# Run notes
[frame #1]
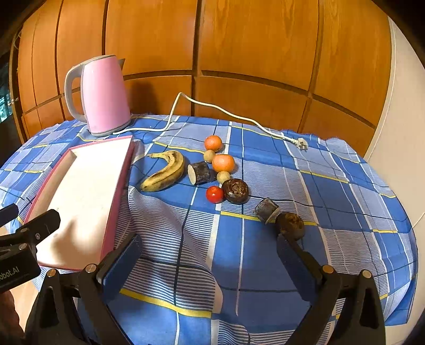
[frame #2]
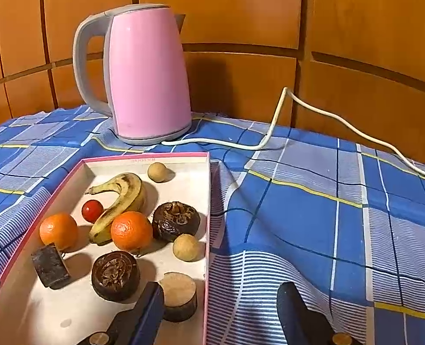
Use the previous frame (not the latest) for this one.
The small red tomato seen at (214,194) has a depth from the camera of 0.24 meters.
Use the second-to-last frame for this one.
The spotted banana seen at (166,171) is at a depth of 0.26 meters.
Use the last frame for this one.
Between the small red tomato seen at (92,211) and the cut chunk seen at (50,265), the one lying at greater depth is the small red tomato.
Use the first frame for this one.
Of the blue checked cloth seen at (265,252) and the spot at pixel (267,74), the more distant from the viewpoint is the spot at pixel (267,74).
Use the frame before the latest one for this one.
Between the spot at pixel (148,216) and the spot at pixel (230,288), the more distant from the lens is the spot at pixel (148,216).
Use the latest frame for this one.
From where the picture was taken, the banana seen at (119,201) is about 0.27 meters away.
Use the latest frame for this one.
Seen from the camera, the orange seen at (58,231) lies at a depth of 0.22 meters.
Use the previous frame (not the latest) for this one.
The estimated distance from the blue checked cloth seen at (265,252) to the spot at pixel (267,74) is 0.49 meters.
